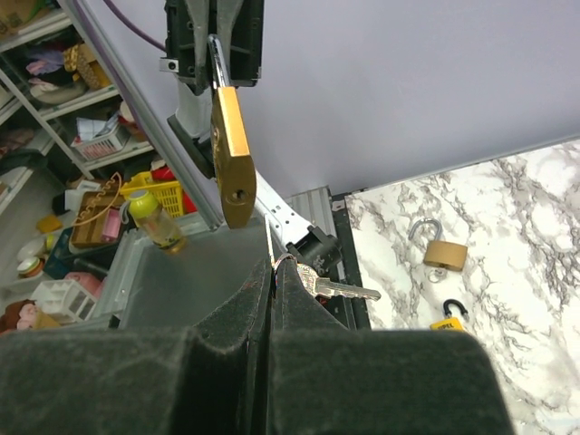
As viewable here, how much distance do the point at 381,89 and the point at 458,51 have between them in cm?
15.5

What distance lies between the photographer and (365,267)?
2.266ft

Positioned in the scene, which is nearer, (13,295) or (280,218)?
(280,218)

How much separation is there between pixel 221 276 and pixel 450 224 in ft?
1.602

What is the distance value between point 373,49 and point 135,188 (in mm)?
1617

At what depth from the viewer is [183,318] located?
72.9 cm

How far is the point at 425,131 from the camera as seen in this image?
0.789 metres

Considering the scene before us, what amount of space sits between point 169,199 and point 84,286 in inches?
25.30

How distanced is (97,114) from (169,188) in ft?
2.697

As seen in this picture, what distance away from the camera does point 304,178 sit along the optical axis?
864 mm

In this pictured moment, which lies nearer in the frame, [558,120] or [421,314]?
[421,314]

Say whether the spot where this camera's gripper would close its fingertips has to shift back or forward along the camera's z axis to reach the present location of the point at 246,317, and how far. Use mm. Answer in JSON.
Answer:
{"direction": "back", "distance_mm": 63}

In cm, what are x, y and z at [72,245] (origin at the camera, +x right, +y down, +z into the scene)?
(-123.7, 14.5, 198.8)

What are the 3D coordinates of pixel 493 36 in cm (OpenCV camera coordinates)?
(37.6, -34.1, 65.7)

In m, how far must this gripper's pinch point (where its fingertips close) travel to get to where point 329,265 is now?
0.442

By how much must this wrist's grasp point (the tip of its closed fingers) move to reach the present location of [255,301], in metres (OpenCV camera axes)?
(-0.004, 0.002, -0.053)

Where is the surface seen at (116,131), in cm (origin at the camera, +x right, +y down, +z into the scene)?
(-107.3, -53.4, 215.5)

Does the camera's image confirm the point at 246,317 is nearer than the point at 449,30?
Yes

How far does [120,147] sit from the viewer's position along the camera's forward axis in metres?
2.205

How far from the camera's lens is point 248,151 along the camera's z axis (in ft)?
0.480

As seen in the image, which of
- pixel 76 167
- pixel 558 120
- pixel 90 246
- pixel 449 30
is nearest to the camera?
pixel 449 30

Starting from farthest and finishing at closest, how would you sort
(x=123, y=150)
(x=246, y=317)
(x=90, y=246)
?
(x=123, y=150), (x=90, y=246), (x=246, y=317)

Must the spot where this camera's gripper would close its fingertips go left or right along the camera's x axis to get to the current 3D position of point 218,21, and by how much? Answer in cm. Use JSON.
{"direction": "left", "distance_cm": 4.0}

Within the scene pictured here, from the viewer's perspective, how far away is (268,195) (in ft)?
1.996

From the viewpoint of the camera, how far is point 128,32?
0.609 m

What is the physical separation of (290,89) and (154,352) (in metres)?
0.730

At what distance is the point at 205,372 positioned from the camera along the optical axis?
0.044 m
